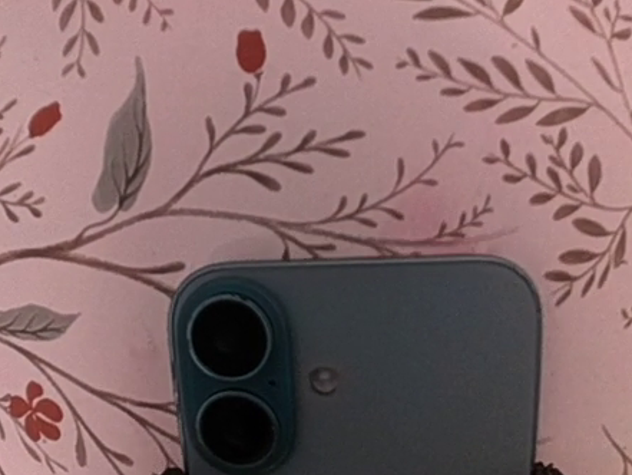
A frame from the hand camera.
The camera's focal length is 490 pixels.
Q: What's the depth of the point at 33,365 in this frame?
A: About 100 mm.
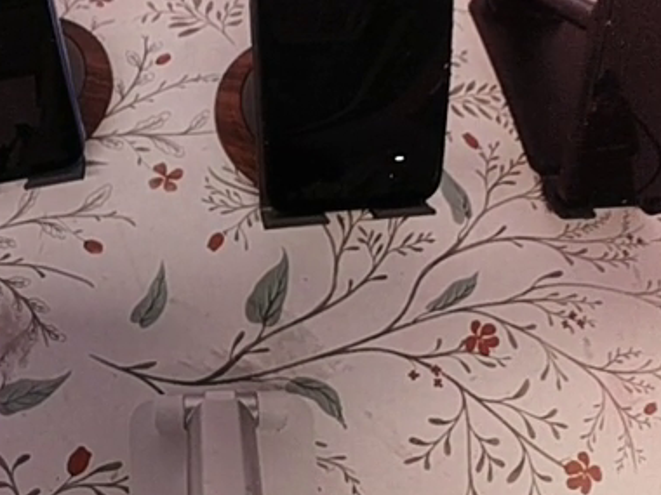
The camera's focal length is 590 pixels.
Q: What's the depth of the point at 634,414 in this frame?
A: About 237 mm.
